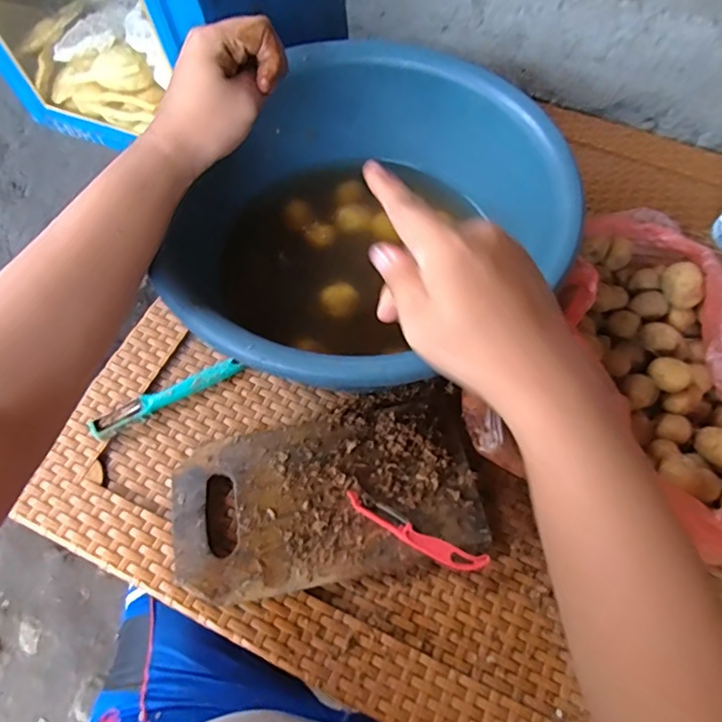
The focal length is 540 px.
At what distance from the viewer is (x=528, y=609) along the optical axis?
18.98 inches

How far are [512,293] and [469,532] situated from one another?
28.5 centimetres

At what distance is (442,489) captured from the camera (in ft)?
1.673

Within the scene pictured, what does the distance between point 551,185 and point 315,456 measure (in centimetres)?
33.7

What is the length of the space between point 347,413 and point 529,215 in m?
0.261

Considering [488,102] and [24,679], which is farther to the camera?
[24,679]

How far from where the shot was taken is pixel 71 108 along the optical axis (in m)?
0.849

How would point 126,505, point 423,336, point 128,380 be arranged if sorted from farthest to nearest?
1. point 128,380
2. point 126,505
3. point 423,336

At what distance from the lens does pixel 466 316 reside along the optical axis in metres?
0.286

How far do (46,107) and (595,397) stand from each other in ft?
3.065

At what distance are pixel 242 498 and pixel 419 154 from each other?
16.28 inches

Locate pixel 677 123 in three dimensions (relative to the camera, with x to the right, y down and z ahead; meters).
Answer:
(0.450, -0.338, 0.765)

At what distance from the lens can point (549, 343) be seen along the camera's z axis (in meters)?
0.281

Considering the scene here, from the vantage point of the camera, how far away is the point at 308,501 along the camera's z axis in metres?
0.506

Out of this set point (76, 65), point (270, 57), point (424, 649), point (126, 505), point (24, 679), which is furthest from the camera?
point (24, 679)

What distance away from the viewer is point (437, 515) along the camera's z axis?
0.498 m

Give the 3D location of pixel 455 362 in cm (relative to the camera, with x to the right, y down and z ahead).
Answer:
(5.2, 0.1, 29.6)

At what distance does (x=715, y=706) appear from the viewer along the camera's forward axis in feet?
0.847

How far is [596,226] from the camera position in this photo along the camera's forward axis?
0.578 meters

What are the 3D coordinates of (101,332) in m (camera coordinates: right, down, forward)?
(-0.187, -0.020, 0.388)

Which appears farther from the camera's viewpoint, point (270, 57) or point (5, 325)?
point (270, 57)

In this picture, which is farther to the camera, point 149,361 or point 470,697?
point 149,361

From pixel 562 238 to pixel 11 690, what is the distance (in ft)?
4.356
